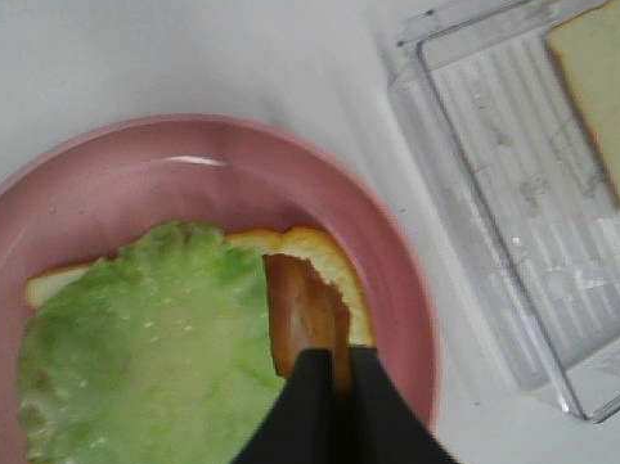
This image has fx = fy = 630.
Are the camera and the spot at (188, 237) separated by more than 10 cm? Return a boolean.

True

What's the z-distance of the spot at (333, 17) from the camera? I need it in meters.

0.320

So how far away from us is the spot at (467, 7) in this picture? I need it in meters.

0.289

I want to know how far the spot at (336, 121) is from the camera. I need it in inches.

12.4

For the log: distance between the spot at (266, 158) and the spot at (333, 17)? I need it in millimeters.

90

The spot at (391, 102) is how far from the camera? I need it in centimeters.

32.2

